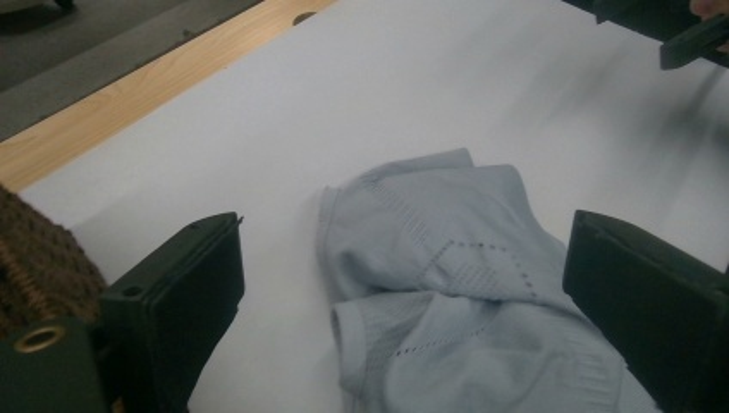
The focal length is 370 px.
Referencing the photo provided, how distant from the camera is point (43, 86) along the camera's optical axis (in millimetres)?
1220

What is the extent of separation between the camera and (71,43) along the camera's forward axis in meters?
1.331

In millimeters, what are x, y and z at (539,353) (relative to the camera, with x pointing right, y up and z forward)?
(91, -77, 194)

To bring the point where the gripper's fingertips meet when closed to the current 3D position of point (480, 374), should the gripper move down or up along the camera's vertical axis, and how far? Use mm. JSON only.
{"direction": "down", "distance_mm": 79}

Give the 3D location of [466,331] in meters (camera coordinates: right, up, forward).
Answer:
(0.058, -0.071, 0.212)

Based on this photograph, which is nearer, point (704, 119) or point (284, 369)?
point (284, 369)

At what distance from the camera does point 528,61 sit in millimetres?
435

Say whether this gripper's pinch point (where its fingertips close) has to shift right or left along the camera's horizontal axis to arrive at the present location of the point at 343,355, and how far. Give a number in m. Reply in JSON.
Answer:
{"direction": "left", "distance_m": 0.022}

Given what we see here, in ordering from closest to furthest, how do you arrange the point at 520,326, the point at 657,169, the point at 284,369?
the point at 520,326 < the point at 284,369 < the point at 657,169

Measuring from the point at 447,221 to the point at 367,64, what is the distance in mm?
250

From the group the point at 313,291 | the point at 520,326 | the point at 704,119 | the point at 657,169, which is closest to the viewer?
the point at 520,326

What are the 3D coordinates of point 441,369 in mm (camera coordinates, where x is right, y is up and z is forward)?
(39, -83, 191)

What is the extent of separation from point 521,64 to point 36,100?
1.458 metres

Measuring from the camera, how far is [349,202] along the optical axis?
0.283 meters

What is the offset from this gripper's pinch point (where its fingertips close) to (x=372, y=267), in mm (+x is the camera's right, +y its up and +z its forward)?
(-5, -32, 131)

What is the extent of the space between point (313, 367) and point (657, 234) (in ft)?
1.018

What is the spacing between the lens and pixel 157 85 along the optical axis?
423 millimetres

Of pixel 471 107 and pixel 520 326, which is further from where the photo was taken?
pixel 471 107

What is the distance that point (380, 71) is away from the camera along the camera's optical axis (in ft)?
1.370

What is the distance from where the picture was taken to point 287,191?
33.2 cm

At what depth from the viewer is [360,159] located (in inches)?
13.91

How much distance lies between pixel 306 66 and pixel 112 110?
21.5 centimetres

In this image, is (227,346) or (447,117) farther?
(447,117)

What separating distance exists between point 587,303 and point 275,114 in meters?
0.346

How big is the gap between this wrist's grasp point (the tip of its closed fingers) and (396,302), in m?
0.122

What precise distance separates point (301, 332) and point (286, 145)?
0.177 meters

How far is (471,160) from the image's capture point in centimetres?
35.3
